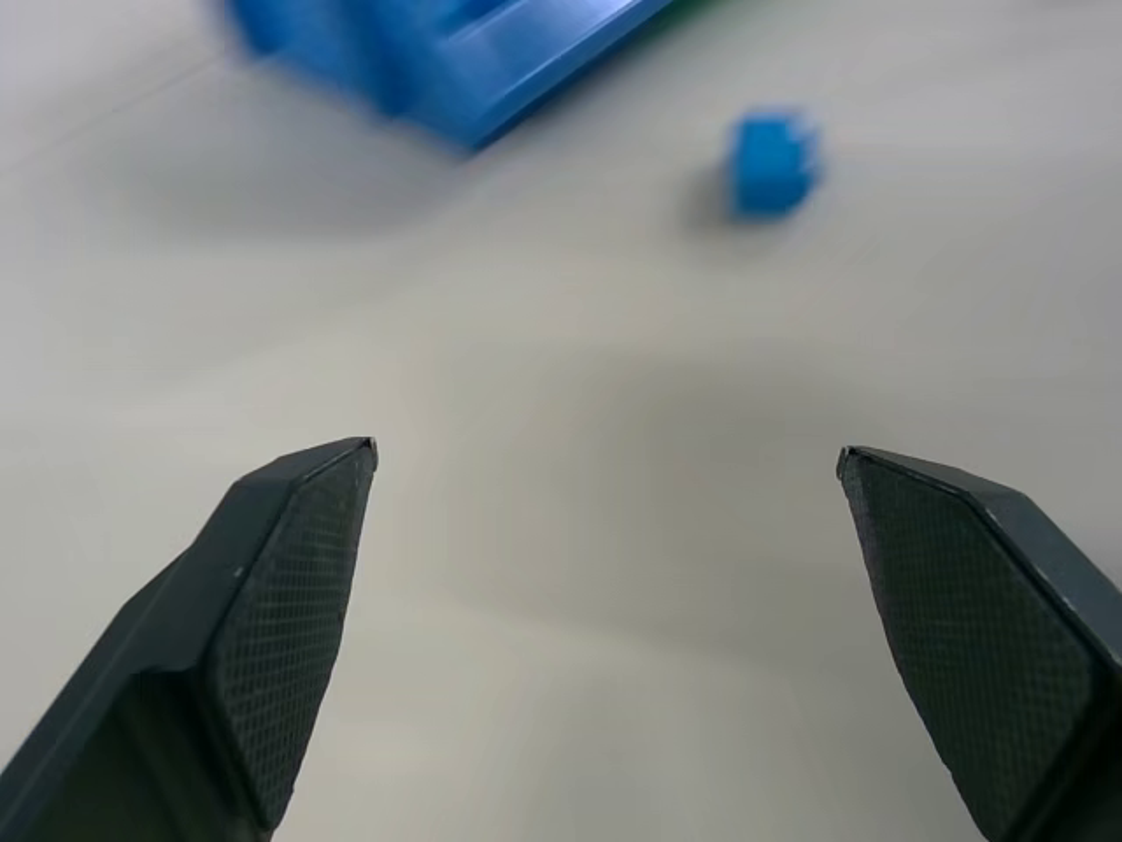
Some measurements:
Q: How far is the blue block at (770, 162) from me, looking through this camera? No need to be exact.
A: 8 in
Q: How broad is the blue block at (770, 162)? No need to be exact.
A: 1 in
